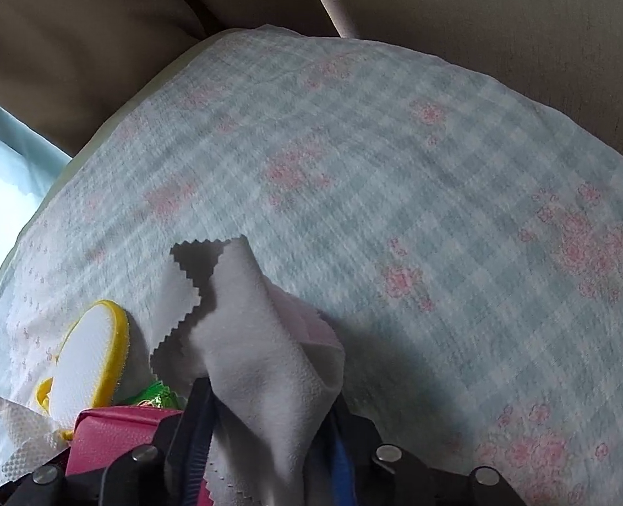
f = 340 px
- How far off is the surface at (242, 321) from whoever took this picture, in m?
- roughly 0.103 m
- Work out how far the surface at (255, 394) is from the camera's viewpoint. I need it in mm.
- roughly 95 mm
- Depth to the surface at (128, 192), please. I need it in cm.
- roughly 30.7 cm
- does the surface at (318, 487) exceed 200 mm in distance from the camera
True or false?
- false
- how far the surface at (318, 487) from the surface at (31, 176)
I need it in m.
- roughly 0.961 m
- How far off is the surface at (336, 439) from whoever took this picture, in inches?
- roughly 3.2 in
